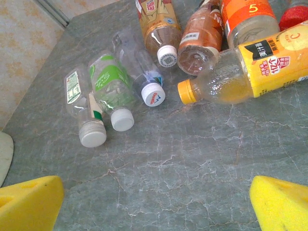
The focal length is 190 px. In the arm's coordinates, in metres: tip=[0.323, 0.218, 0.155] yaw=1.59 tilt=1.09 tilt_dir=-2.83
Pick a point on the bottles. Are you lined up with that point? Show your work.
Bottles: at (260, 67)
Going straight down, the gripper lands at: (219, 208)
Offset right in the picture ≈ 0.073 m
Offset up in the picture ≈ 0.118 m
Picture right, in the arm's axes = (cos(yaw), sin(yaw)) = (cos(1.59), sin(1.59)) = (-0.019, 1.000)
Picture up, in the arm's axes = (-sin(yaw), cos(yaw)) = (-1.000, -0.019)
Move = offset right · picture right + offset up · picture up = 0.073 · (-0.019, 1.000) + 0.118 · (-1.000, -0.019) = (-0.119, 0.071) m
New position = tip + move = (0.323, 0.218) + (-0.119, 0.071) = (0.204, 0.289) m
Length of the move = √((-0.119)² + 0.071²) = 0.139 m
Lined up (within 0.02 m)? 0.139 ≥ 0.02, so no
